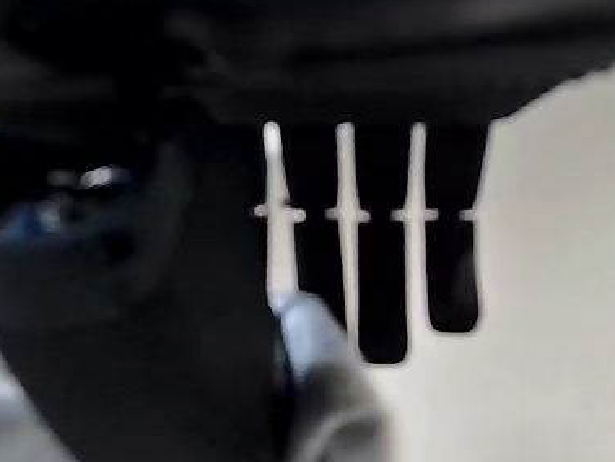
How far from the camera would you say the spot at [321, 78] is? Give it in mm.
62 millimeters.
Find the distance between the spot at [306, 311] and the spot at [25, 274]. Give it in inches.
2.5 inches.
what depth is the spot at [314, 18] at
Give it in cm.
5.4 centimeters.
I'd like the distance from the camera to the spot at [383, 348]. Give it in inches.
5.4 inches.
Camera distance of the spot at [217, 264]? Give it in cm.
6.8 centimeters.
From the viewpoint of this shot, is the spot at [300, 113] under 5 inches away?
Yes.
